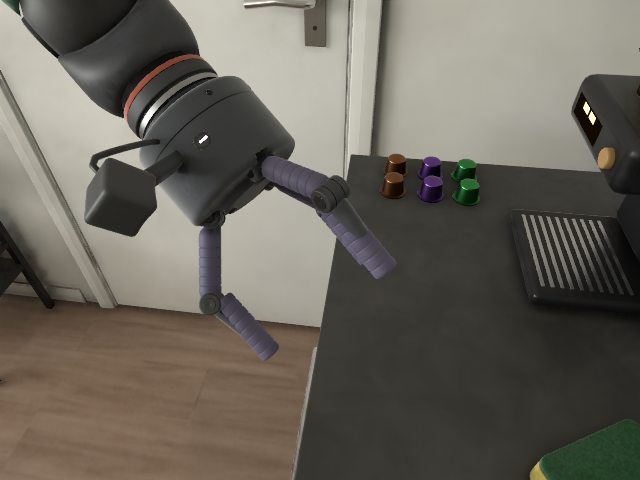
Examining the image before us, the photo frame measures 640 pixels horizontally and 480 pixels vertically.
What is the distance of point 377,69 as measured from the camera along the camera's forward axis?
2.947 feet

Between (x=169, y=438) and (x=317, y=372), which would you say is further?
(x=169, y=438)

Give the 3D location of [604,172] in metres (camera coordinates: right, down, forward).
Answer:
(0.249, -0.059, 0.396)

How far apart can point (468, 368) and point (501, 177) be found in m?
0.335

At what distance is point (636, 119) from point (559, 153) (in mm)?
634

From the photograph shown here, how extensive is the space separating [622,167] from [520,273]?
0.185m

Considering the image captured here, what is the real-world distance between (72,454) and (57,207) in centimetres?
67.9

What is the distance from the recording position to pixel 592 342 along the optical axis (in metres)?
0.458

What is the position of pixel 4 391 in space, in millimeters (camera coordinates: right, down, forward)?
(-951, 457, 1366)

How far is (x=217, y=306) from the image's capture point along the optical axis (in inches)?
11.02

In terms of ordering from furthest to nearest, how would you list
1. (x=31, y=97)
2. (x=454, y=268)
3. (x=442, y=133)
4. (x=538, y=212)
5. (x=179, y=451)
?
(x=179, y=451) > (x=31, y=97) > (x=442, y=133) > (x=538, y=212) > (x=454, y=268)

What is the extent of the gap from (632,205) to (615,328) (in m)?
0.153

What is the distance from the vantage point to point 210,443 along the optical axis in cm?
124.8

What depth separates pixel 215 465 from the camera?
1.206 meters

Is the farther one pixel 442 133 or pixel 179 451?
pixel 179 451

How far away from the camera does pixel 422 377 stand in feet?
1.415

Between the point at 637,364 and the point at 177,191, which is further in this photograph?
the point at 637,364

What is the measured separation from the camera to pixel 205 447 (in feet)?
4.070

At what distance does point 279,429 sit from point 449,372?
3.158 feet

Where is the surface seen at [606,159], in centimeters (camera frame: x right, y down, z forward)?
(24.0, -6.8, 38.0)

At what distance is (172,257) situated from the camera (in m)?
1.378

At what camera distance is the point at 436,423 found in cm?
39.9

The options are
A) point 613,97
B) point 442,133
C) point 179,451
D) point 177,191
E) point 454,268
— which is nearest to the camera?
point 177,191
